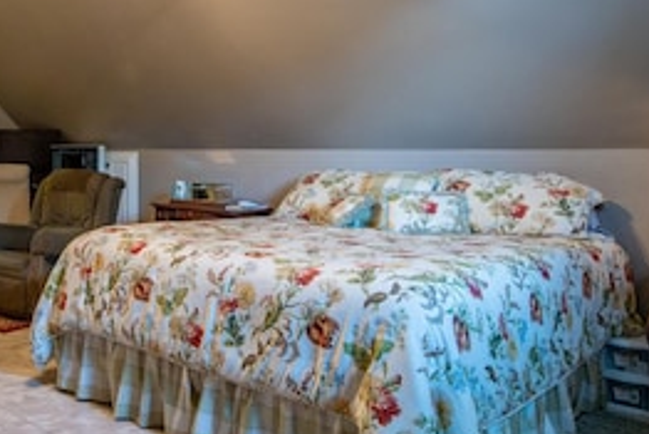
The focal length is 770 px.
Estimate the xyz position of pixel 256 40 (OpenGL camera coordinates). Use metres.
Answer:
(-0.41, 1.06, -4.56)

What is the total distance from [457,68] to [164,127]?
2520mm

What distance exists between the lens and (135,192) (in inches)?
248

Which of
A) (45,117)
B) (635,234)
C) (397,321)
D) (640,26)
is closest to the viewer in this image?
(397,321)

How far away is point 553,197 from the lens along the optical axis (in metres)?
4.14

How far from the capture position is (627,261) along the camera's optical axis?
13.4ft

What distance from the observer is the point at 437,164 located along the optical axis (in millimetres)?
4831

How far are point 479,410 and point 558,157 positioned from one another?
2174 mm

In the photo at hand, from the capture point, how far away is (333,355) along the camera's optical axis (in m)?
2.57

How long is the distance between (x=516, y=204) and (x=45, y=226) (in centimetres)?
295

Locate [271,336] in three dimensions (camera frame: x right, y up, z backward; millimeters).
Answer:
(-200, -401, -2726)

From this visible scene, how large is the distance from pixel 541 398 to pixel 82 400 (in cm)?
185

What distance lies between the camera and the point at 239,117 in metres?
5.31

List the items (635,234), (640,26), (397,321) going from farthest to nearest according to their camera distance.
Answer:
(635,234) > (640,26) > (397,321)

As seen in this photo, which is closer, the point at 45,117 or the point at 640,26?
the point at 640,26

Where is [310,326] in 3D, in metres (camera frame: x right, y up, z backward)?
(-0.06, -0.35, -2.65)

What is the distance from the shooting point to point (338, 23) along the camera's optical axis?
13.7ft

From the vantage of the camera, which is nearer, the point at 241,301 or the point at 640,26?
the point at 241,301

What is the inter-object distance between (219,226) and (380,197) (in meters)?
1.03

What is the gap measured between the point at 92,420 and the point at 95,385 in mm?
257

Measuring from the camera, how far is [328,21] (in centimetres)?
420

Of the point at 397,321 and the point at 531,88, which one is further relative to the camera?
the point at 531,88

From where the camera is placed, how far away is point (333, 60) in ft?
14.6
